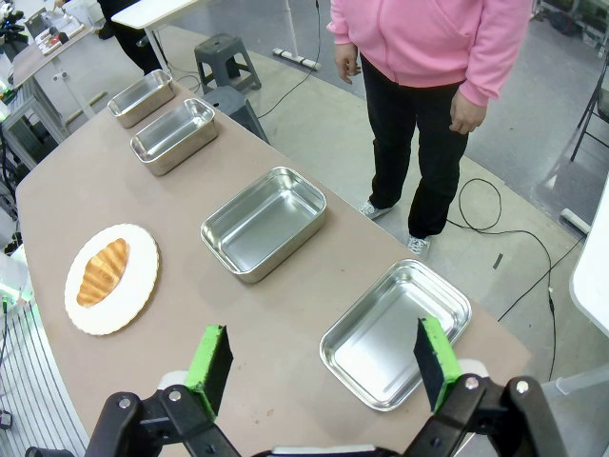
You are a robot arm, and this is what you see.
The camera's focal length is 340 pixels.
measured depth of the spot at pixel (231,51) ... 183.6 centimeters
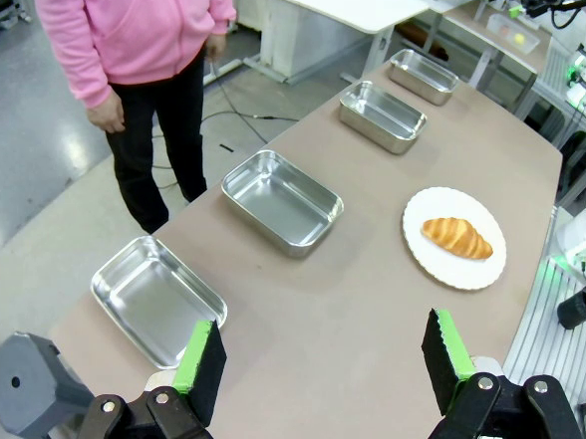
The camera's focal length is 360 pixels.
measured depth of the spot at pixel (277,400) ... 45.5 centimeters
